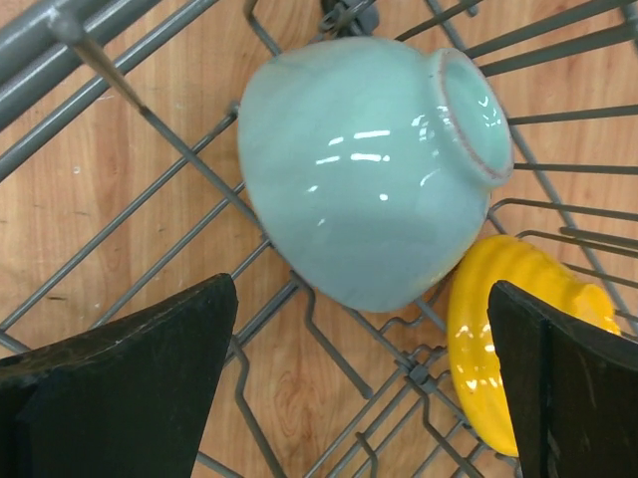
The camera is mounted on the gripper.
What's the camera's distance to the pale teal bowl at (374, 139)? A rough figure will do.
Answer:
about 14 centimeters
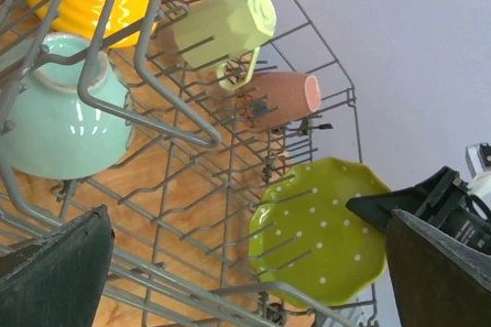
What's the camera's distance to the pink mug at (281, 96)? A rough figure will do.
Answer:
about 65 centimeters
